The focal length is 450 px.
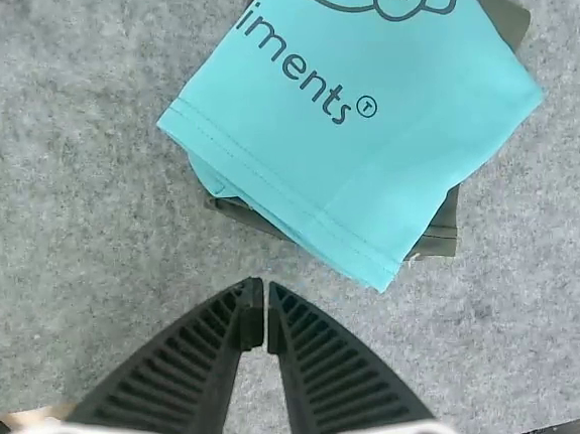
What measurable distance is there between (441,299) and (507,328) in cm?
5.8

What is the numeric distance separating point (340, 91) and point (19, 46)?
0.553 ft

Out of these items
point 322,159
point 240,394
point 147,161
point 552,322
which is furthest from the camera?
point 552,322

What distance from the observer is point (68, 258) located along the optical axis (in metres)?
0.258

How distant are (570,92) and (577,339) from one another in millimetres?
179

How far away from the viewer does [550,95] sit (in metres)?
0.302

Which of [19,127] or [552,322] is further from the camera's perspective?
[552,322]

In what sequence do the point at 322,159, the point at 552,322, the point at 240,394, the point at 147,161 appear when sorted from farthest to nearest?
the point at 552,322 → the point at 240,394 → the point at 147,161 → the point at 322,159

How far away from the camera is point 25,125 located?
245 mm

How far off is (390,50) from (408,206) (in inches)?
3.32

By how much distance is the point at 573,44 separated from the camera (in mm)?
299

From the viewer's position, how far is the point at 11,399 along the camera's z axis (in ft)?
0.859

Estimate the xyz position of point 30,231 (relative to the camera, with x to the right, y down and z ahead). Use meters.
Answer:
(-0.142, 0.008, 0.252)

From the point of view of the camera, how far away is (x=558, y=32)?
0.296 metres

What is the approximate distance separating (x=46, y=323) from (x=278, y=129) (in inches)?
6.76

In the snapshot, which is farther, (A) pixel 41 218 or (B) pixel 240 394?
(B) pixel 240 394

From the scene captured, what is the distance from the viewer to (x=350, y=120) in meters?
0.239

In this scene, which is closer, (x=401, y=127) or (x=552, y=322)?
(x=401, y=127)

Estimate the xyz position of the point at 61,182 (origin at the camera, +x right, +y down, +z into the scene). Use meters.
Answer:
(-0.125, -0.019, 0.252)

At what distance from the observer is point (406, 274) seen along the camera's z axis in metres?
0.301

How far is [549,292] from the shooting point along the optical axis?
0.324 m

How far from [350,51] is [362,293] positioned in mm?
150

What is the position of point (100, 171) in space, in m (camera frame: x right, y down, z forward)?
(-0.105, -0.025, 0.255)
